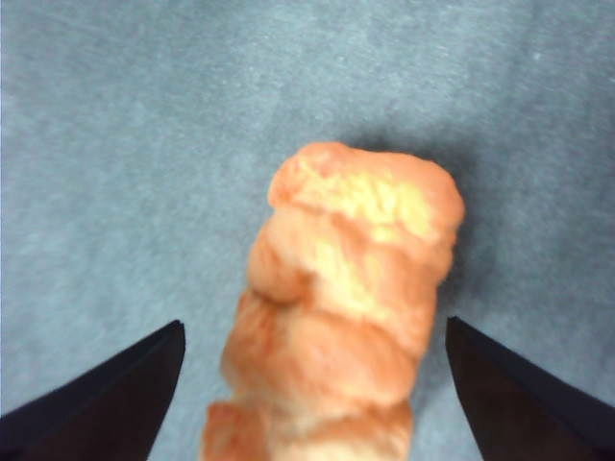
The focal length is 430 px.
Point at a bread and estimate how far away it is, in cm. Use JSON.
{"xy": [345, 288], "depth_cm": 11.1}
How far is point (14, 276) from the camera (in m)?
0.174
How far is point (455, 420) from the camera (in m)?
0.142
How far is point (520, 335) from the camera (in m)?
0.140
